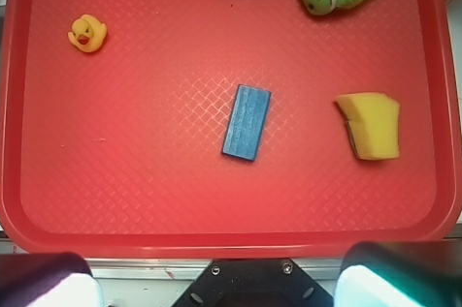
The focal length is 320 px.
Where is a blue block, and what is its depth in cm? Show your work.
Position in the image: (246, 121)
Opposite edges: (237, 157), (255, 88)
Size in the image = √((255 − 237)² + (157 − 88)²) = 71 px
True size ≈ 6.2 cm
Depth = focal length × true size / size in the image = 320 × 6.2 / 71 = 27.9 cm
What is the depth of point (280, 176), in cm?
28.5
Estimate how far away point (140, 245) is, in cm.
28.0
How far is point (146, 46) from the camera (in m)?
0.303
